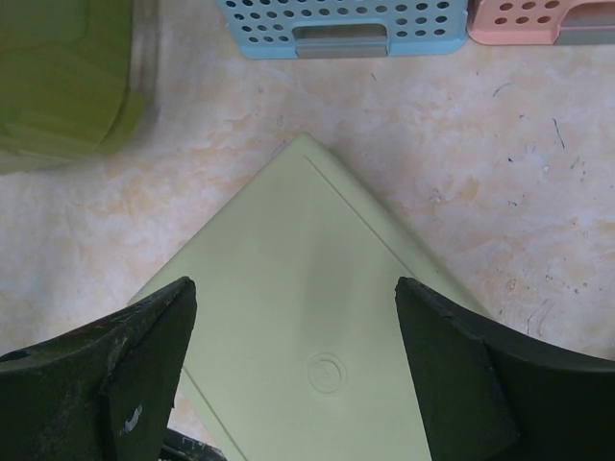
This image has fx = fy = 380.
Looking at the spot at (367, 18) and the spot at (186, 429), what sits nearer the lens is the spot at (367, 18).
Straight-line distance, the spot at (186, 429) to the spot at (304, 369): 18.9 cm.
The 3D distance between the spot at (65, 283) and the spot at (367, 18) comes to 39.9 cm.
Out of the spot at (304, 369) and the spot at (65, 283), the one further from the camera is the spot at (65, 283).
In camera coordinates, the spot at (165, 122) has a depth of 38.2 cm.
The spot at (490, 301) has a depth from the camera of 29.0 cm.
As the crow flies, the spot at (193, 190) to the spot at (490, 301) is 28.2 cm.
